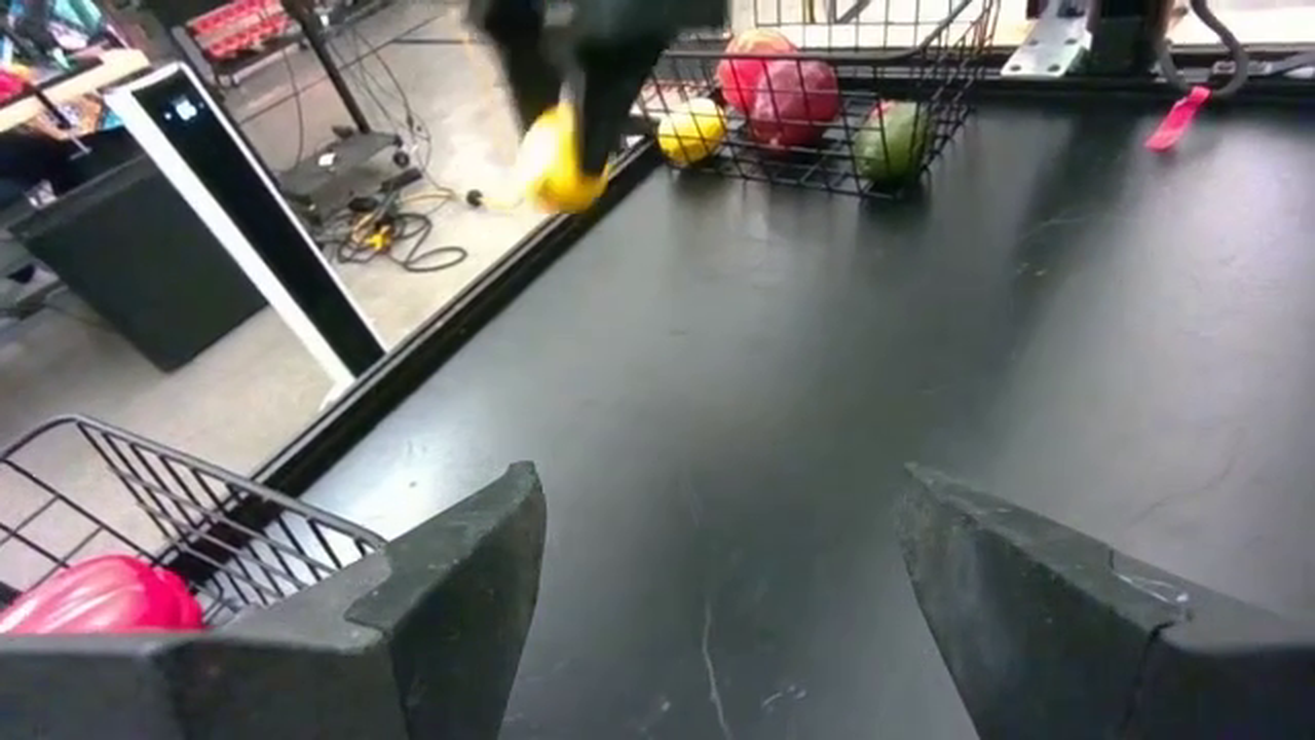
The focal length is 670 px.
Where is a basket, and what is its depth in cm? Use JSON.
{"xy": [851, 142], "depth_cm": 53.3}
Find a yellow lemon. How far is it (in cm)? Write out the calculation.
Position in the image: (691, 126)
Opposite edges: (659, 147), (724, 115)
Span in pixels = √((724 - 659)² + (147 - 115)²) = 72 px
Physical span ≈ 6.6 cm
Distance = focal length × physical span / span in pixels = 670 × 6.6 / 72 = 61.4 cm
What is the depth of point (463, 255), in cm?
247.6
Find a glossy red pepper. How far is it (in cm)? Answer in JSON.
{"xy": [111, 595], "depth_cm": 32.9}
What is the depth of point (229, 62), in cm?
328.1
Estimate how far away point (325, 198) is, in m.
3.100
